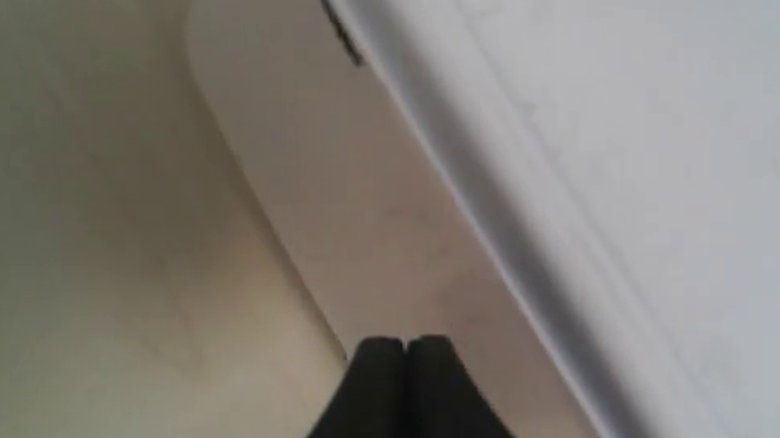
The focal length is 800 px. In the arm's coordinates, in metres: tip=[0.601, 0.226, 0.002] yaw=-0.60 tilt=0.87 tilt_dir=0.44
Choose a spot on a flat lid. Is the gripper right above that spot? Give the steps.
Flat lid: pixel (610, 59)
Spot straight below the gripper: (314, 409)
Gap right in the picture ≈ 0.019 m
Gap up in the picture ≈ 0.050 m
Picture right, in the arm's axes = (cos(yaw), sin(yaw)) = (cos(-0.60), sin(-0.60)) = (0.825, -0.565)
Picture up, in the arm's axes = (-sin(yaw), cos(yaw)) = (0.565, 0.825)
Move = gap right × picture right + gap up × picture up = 0.019 × (0.825, -0.565) + 0.050 × (0.565, 0.825) = (0.044, 0.031) m
New position = tip + move = (0.601, 0.226) + (0.044, 0.031) = (0.645, 0.257) m
Length of the move = √(0.044² + 0.031²) = 0.054 m
Lined up (within 0.02 m)? 0.054 ≥ 0.02, so no
